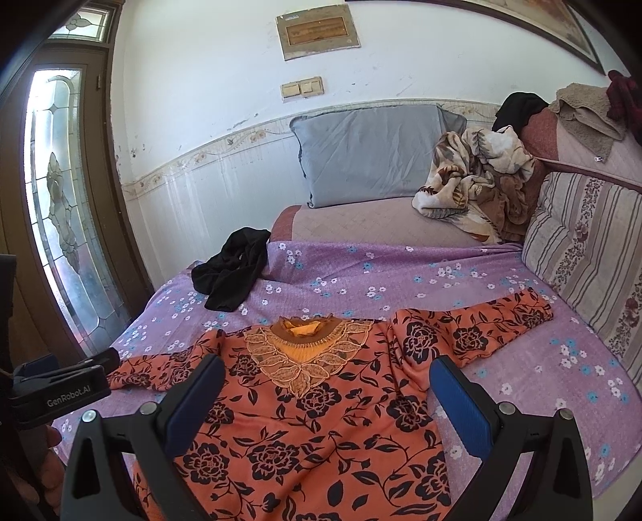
Looking through the camera, the spot at pixel x=471, y=138 is about 63 centimetres away.
Looking through the camera, the spot at pixel x=313, y=173 is about 83 centimetres away.
Looking through the camera, the spot at pixel x=477, y=330 is about 42 centimetres away.
Looking through the camera, the spot at pixel x=423, y=150 is about 75 centimetres away.
Looking through the camera, the spot at pixel x=409, y=207 is about 74 centimetres away.
Looking through the camera, the spot at pixel x=502, y=150 is about 54 centimetres away.
The distance from the camera to the spot at pixel x=488, y=385 is 31 centimetres.
The actual distance between the spot at pixel x=477, y=330 and the spot at pixel x=488, y=385 is close to 14 centimetres.
